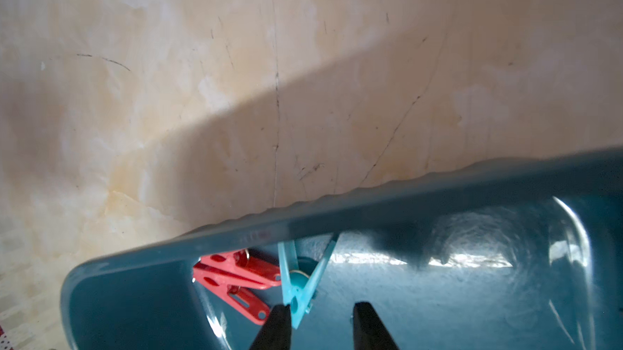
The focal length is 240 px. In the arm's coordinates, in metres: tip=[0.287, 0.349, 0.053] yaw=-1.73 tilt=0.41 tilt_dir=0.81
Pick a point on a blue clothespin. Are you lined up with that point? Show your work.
Blue clothespin: at (299, 284)
Spot straight below the gripper: (343, 269)
Error right in the picture ≈ -0.022 m
Error up in the picture ≈ -0.008 m
Picture right, in the arm's axes = (cos(yaw), sin(yaw)) = (cos(-1.73), sin(-1.73)) = (-0.159, -0.987)
Picture up, in the arm's axes = (-sin(yaw), cos(yaw)) = (0.987, -0.159)
Move = error right × picture right + error up × picture up = -0.022 × (-0.159, -0.987) + (-0.008) × (0.987, -0.159) = (-0.004, 0.023) m
Goal = tip + move = (0.287, 0.349) + (-0.004, 0.023) = (0.283, 0.372) m
Distance to move = √((-0.004)² + 0.023²) = 0.023 m
Lined up (within 0.02 m)? 0.023 ≥ 0.02, so no
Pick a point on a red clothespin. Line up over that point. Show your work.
Red clothespin: at (229, 272)
Spot straight below the gripper: (343, 269)
Error right in the picture ≈ -0.067 m
Error up in the picture ≈ -0.009 m
Picture right, in the arm's axes = (cos(yaw), sin(yaw)) = (cos(-1.73), sin(-1.73)) = (-0.159, -0.987)
Picture up, in the arm's axes = (-sin(yaw), cos(yaw)) = (0.987, -0.159)
Move = error right × picture right + error up × picture up = -0.067 × (-0.159, -0.987) + (-0.009) × (0.987, -0.159) = (0.002, 0.068) m
Goal = tip + move = (0.287, 0.349) + (0.002, 0.068) = (0.289, 0.417) m
Distance to move = √(0.002² + 0.068²) = 0.068 m
Lined up before moving (within 0.02 m)? 0.068 ≥ 0.02, so no
